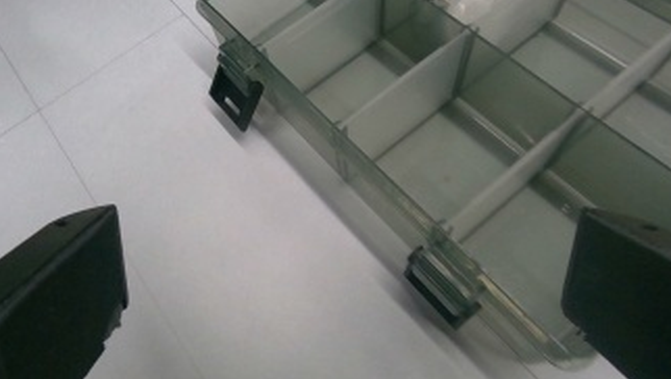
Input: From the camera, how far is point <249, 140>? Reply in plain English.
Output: From the lens, point <249, 140> is about 20.6 cm away.
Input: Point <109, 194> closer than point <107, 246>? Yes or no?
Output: no
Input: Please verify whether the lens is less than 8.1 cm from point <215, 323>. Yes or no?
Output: no
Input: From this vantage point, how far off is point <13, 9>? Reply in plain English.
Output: The z-distance from the camera to point <13, 9> is 25.8 cm.
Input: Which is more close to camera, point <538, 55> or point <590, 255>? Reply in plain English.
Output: Comparing point <538, 55> with point <590, 255>, the nearer to the camera is point <590, 255>.
